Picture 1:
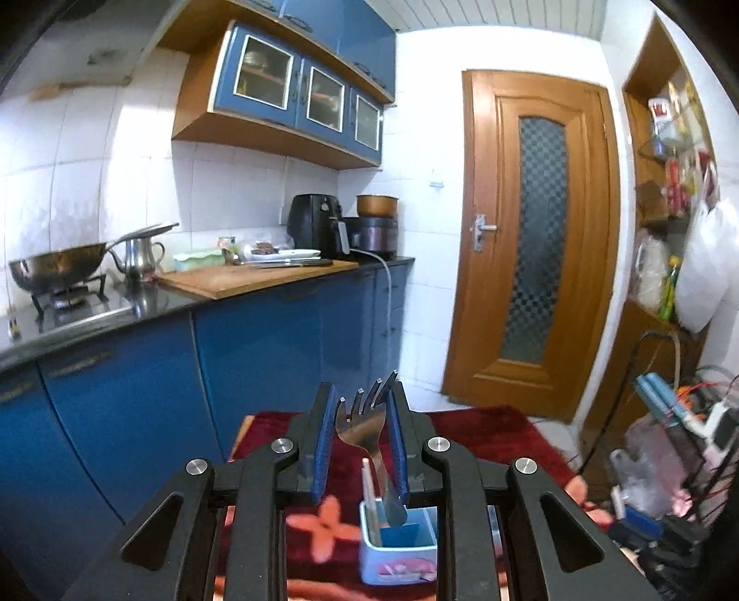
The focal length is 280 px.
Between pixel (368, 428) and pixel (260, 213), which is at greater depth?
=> Pixel (260, 213).
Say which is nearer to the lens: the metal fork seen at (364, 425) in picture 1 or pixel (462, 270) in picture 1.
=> The metal fork seen at (364, 425) in picture 1.
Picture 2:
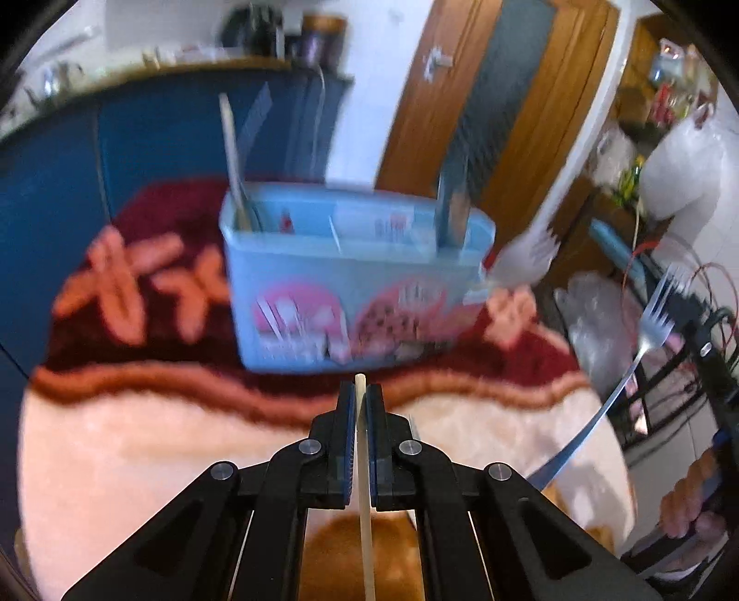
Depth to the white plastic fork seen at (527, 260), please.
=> 18.1 cm.
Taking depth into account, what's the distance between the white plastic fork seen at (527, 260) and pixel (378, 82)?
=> 141.9 cm.
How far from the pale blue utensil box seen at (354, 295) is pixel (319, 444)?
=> 9.4 cm.
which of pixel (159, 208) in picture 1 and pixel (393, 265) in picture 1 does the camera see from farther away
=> Pixel (393, 265) in picture 1.
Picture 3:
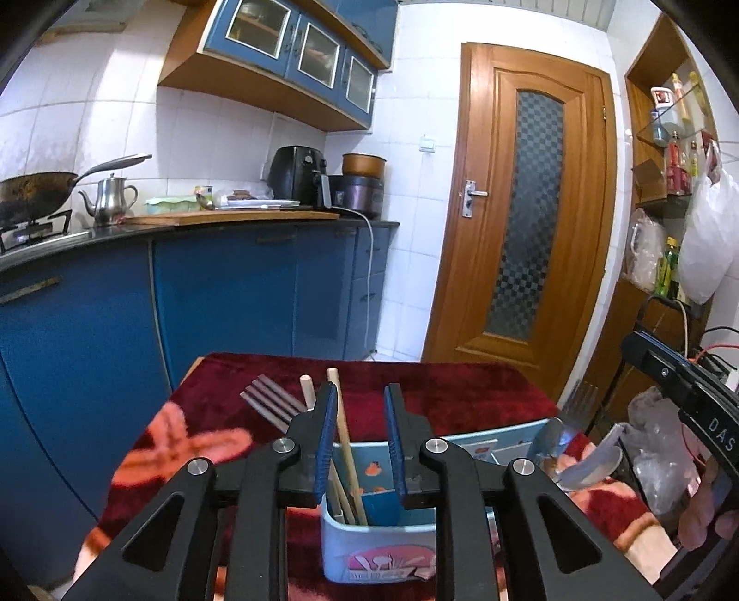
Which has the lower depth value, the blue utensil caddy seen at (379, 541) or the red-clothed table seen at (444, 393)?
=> The blue utensil caddy.
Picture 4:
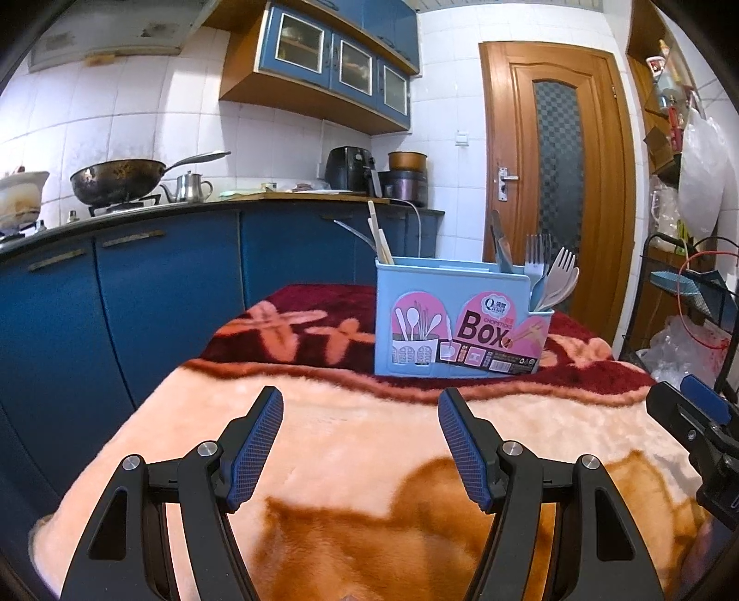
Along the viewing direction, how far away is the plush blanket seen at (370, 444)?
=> 18.3 cm.
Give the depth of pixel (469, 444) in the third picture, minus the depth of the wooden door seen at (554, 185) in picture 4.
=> -91.5 cm.
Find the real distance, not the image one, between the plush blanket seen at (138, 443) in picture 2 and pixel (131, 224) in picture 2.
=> 27.1 cm.
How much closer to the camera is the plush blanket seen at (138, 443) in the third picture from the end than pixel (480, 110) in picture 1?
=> 95.2 cm.
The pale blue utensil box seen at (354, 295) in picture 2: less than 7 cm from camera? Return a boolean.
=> False
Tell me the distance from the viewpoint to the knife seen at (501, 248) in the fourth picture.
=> 23.1 cm.
